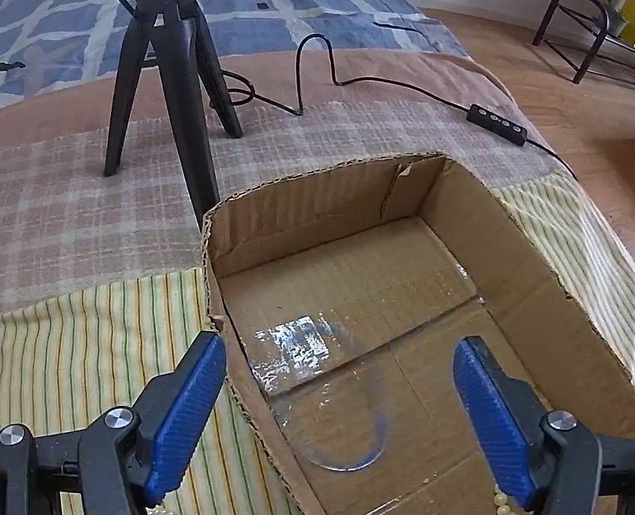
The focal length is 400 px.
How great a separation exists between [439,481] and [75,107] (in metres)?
0.43

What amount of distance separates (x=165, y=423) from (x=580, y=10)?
223.7 centimetres

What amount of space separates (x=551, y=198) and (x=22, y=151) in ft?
1.63

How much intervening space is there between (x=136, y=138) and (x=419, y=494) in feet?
1.10

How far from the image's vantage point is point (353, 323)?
23.0 cm

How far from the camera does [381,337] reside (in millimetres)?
227

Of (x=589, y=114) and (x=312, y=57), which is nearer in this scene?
(x=312, y=57)

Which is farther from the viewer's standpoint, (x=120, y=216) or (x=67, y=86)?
(x=67, y=86)

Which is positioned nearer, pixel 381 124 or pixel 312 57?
pixel 381 124

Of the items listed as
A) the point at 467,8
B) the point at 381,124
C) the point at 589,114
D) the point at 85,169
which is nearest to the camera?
the point at 85,169

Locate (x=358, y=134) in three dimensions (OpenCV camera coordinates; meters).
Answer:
(0.036, -0.109, 0.338)

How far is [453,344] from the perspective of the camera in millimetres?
231

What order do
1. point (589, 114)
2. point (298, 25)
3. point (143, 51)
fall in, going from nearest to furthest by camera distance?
point (143, 51)
point (298, 25)
point (589, 114)

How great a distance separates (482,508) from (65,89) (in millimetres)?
505

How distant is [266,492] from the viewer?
176mm

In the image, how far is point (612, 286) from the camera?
27.7 centimetres

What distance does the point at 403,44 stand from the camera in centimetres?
49.3

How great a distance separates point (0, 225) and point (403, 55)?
0.48 meters

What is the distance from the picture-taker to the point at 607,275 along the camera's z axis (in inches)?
11.17

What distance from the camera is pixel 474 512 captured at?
0.17 m

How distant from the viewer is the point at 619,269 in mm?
288

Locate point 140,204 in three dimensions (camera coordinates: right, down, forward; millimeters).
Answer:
(-131, -38, 269)

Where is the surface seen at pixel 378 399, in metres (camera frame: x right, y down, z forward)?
(0.033, 0.079, 0.207)
